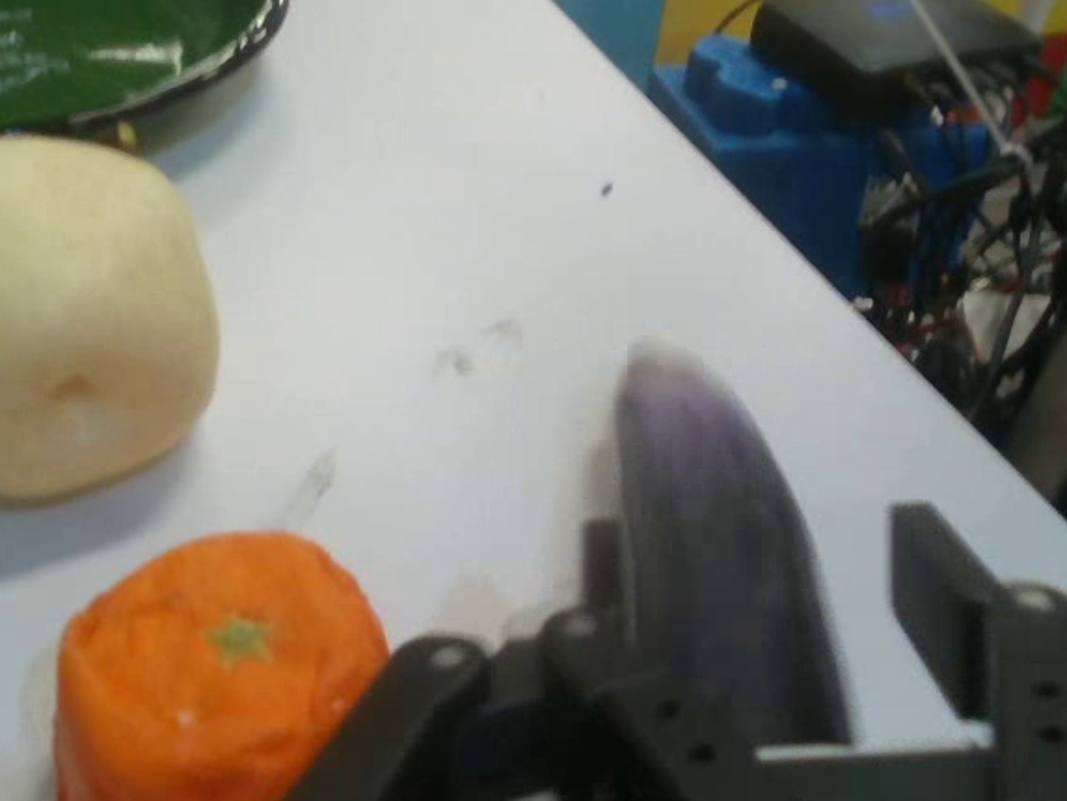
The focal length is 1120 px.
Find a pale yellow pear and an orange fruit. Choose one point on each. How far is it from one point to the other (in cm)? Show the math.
Pale yellow pear: at (69, 315), depth ≈ 21.2 cm
Orange fruit: at (216, 677), depth ≈ 16.6 cm
Difference in the image plane ≈ 6.9 cm
Depth difference = 21.2 − 16.6 = 4.6 cm
Total distance = √(difference in the image plane² + depth difference²) = √(6.9² + 4.6²) = 8.3 cm
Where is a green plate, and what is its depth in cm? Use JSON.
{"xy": [125, 6], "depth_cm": 42.0}
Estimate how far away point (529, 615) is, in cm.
24.1
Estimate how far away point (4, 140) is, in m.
0.24
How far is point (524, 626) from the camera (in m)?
0.24
